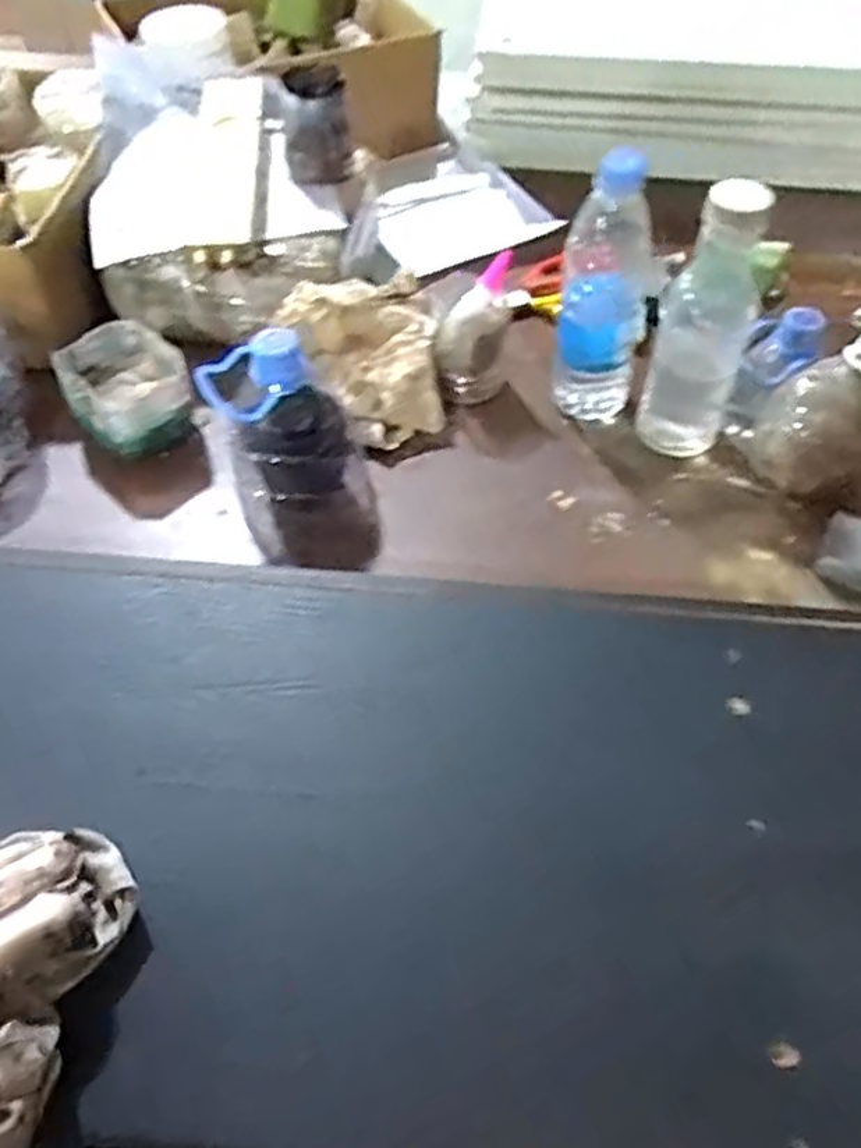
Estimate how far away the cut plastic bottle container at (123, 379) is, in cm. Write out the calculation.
Edge pixels: (96, 327), (163, 451)
Physical size ≈ 11.6 cm
Apparent size = √((163 - 96)² + (451 - 327)²) = 141 px
Focal length ≈ 880 px
Distance = focal length · physical size / apparent size = 880 · 11.6 / 141 = 72.4 cm
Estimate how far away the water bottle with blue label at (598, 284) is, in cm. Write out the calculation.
Edge pixels: (624, 146), (593, 424)
Physical size ≈ 21.6 cm
Apparent size = √((624 - 593)² + (424 - 146)²) = 280 px
Distance = focal length · physical size / apparent size = 880 · 21.6 / 280 = 67.9 cm
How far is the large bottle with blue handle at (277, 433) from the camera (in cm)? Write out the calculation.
Edge pixels: (261, 330), (349, 571)
Physical size ≈ 19.1 cm
Apparent size = √((349 - 261)² + (571 - 330)²) = 257 px
Distance = focal length · physical size / apparent size = 880 · 19.1 / 257 = 65.4 cm
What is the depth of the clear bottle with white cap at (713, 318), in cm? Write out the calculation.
Edge pixels: (751, 179), (663, 455)
Physical size ≈ 21.2 cm
Apparent size = √((751 - 663)² + (455 - 179)²) = 290 px
Distance = focal length · physical size / apparent size = 880 · 21.2 / 290 = 64.3 cm
